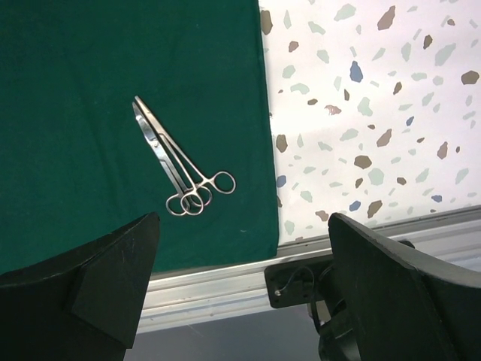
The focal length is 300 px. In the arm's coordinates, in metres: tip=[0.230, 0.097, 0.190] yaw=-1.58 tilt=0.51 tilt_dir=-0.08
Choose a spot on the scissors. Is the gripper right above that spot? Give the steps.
Scissors: pixel (161, 142)
Going straight down, the gripper lands at: (238, 141)
Offset right in the image ≈ -0.082 m
Offset up in the image ≈ 0.000 m
Image right, in the arm's axes = (cos(yaw), sin(yaw)) = (cos(-1.58), sin(-1.58)) = (-0.009, -1.000)
Image up, in the arm's axes = (-sin(yaw), cos(yaw)) = (1.000, -0.009)
Move = offset right × image right + offset up × image up = -0.082 × (-0.009, -1.000) + 0.000 × (1.000, -0.009) = (0.001, 0.082) m
Target = tip + move = (0.230, 0.097) + (0.001, 0.082) = (0.231, 0.179) m
Length of the move = √(0.001² + 0.082²) = 0.082 m
Lined up (within 0.02 m)? 0.082 ≥ 0.02, so no
